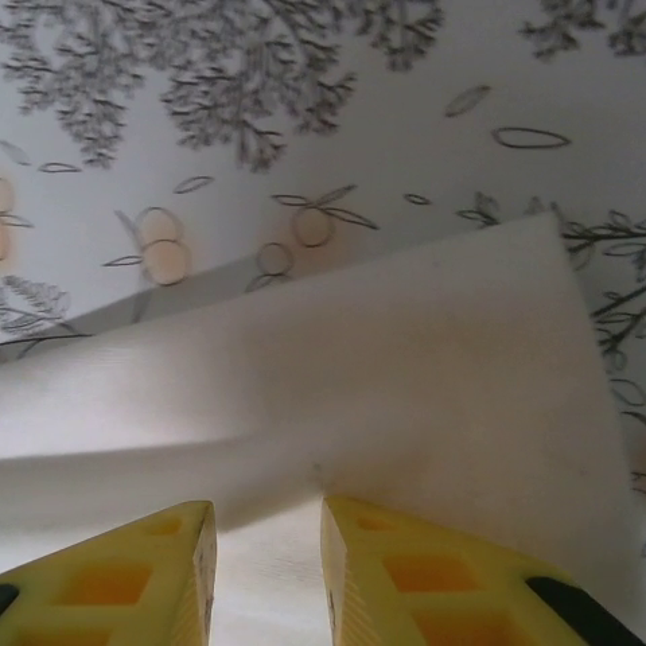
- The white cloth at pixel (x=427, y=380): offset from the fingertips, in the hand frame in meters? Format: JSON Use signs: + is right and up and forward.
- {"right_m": 0.024, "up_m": 0.029, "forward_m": 0.000}
